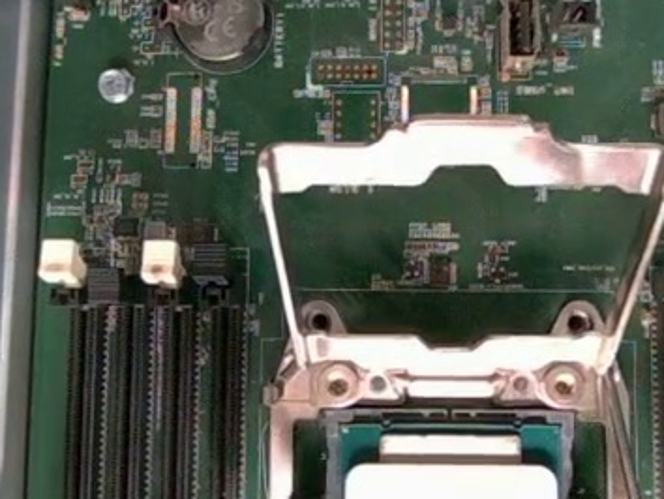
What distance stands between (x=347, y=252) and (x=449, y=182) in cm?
2.7

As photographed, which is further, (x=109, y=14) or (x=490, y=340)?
(x=109, y=14)

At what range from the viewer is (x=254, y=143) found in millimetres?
166

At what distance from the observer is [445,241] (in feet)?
0.526

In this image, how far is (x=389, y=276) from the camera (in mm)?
161

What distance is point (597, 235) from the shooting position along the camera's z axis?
0.514 feet

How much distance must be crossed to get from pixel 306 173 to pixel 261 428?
0.070 metres

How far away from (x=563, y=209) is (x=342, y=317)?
54 millimetres

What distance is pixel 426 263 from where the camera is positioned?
0.160m

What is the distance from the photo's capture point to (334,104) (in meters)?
0.164

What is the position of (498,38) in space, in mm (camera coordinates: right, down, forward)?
(37, -47, 161)

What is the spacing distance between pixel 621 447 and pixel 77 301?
113 millimetres

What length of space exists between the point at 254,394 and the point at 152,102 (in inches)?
2.70

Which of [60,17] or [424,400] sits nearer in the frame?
[424,400]

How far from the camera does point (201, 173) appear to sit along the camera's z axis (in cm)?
16.7

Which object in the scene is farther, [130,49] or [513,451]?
[130,49]

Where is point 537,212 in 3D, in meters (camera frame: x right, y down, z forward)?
(0.045, -0.008, 0.158)

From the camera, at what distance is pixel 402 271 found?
0.161 m

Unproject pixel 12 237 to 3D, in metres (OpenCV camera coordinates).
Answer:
(-0.068, -0.003, 0.164)

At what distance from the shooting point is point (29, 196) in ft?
0.551

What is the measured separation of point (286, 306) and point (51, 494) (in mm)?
65
